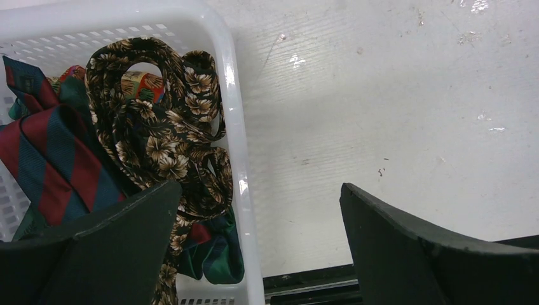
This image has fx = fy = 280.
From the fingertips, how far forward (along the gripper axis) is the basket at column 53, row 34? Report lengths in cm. 11.2
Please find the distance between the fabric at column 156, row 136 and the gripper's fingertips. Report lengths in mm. 143
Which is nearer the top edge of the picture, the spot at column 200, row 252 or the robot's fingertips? the robot's fingertips
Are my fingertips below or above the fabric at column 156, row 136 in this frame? below
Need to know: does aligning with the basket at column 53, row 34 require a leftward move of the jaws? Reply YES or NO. YES
